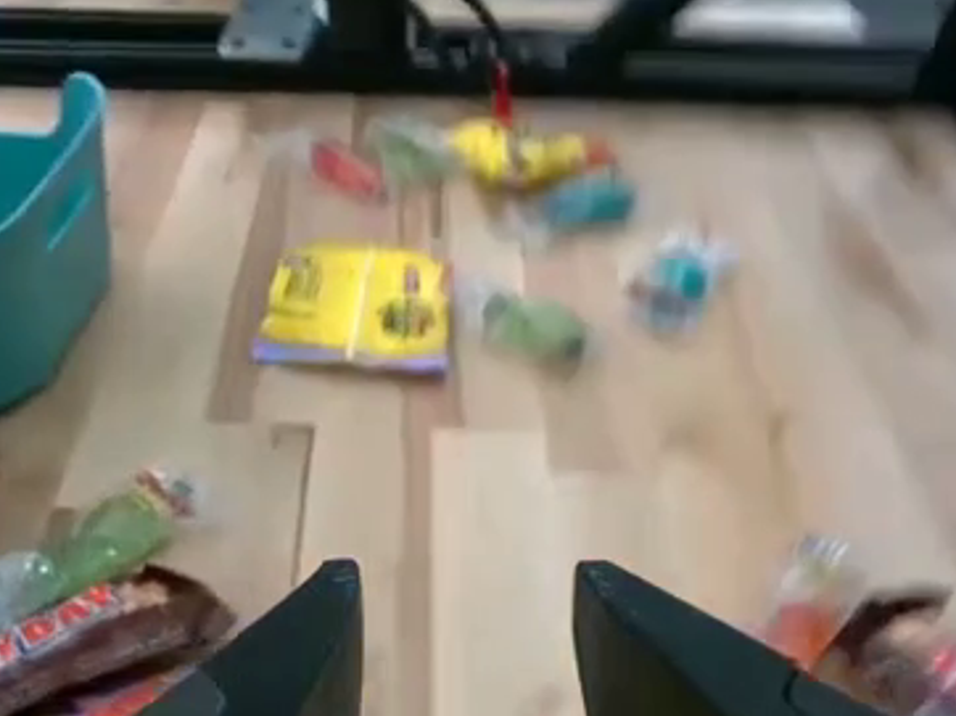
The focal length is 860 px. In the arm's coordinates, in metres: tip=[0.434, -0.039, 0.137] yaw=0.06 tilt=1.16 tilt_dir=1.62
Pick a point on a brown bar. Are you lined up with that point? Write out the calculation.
Brown bar: pixel (30, 664)
Where the gripper would land, going straight down: below the picture
Error right in the picture ≈ -0.106 m
Error up in the picture ≈ 0.058 m
Picture right, in the arm's axes = (cos(yaw), sin(yaw)) = (cos(0.06), sin(0.06)) = (0.998, 0.060)
Picture up, in the arm's axes = (-sin(yaw), cos(yaw)) = (-0.060, 0.998)
Move = error right · picture right + error up · picture up = -0.106 · (0.998, 0.060) + 0.058 · (-0.060, 0.998) = (-0.109, 0.052) m
New position = tip + move = (0.434, -0.039) + (-0.109, 0.052) = (0.325, 0.013) m
Distance to move = √((-0.109)² + 0.052²) = 0.121 m
Lined up (within 0.02 m)? 0.121 ≥ 0.02, so no
